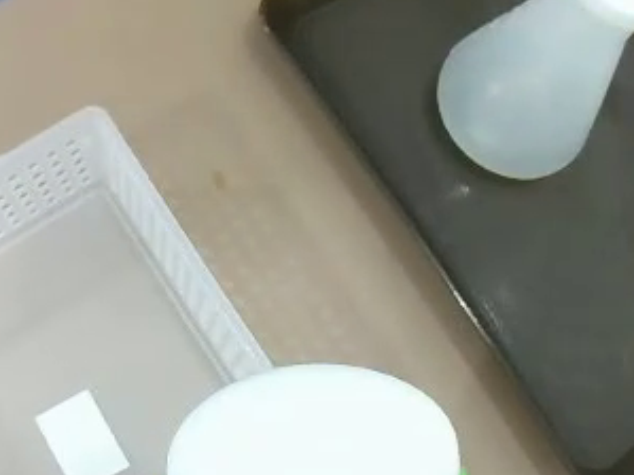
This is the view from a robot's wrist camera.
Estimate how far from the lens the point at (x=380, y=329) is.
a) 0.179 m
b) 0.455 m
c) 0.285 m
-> b) 0.455 m
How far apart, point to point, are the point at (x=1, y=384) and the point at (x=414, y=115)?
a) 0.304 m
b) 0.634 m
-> a) 0.304 m
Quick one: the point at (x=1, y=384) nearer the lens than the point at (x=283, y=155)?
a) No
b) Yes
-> b) Yes
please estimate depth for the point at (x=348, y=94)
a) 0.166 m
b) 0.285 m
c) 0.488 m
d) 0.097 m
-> c) 0.488 m
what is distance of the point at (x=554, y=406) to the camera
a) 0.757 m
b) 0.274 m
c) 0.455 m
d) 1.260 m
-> c) 0.455 m
